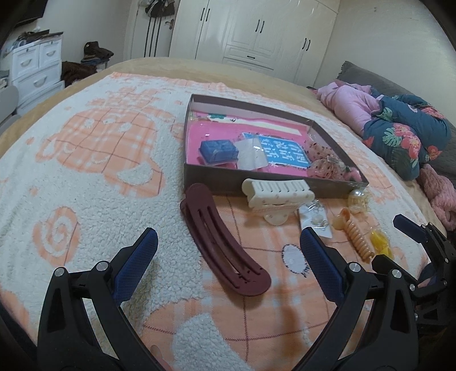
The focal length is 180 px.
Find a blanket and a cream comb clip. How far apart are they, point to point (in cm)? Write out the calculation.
Blanket: pixel (94, 174), depth: about 15.9 cm
Cream comb clip: pixel (274, 200), depth: about 16.1 cm
Offset across the image: about 19.9 cm
Depth offset = 16.1 - 15.9 = 0.2 cm
Total distance = sqrt(offset across the image^2 + depth offset^2) = sqrt(19.9^2 + 0.2^2) = 19.9 cm
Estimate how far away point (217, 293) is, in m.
0.111
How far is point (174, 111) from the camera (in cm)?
31.7
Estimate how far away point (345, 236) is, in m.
0.183
